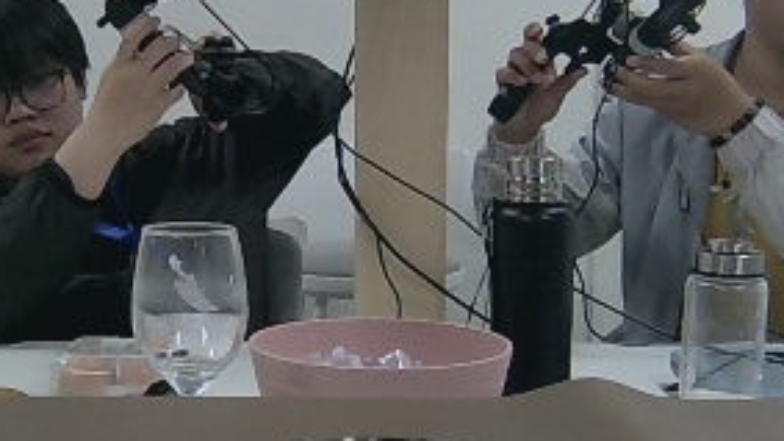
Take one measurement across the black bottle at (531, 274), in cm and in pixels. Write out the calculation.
True size ≈ 6.5 cm
Opposite edges: (491, 274), (569, 274)
Size in the image = 569 - 491 = 78 px
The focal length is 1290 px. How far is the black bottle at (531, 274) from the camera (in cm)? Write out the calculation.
Depth = focal length × true size / size in the image = 1290 × 6.5 / 78 = 107.5 cm
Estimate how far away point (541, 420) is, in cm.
71.0
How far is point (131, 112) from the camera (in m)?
1.382
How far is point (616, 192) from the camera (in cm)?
170.2
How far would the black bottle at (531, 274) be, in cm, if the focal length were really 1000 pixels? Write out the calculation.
Depth = focal length × true size / size in the image = 1000 × 6.5 / 78 = 83.3 cm
